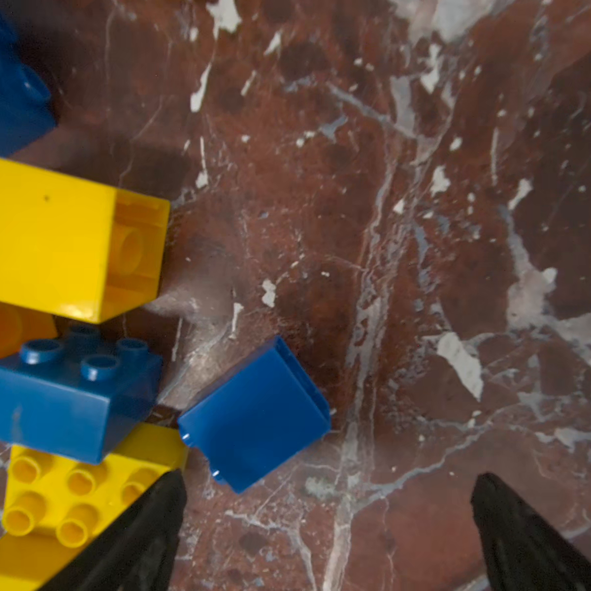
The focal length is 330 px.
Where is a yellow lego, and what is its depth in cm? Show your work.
Location: (49, 241)
Endpoints: (29, 307), (61, 174)
Span in pixels = √((61 − 29)² + (307 − 174)²) = 137 px
Physical span ≈ 3.2 cm
Distance from the camera = focal length × physical span / span in pixels = 330 × 3.2 / 137 = 7.7 cm
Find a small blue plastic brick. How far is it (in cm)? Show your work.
Location: (259, 417)
Endpoints: (222, 376), (284, 461)
Span in pixels = √((284 − 222)² + (461 − 376)²) = 105 px
Physical span ≈ 3.3 cm
Distance from the camera = focal length × physical span / span in pixels = 330 × 3.3 / 105 = 10.4 cm
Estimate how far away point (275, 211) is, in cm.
11.1
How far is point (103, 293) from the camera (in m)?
0.084
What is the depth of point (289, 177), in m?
0.110
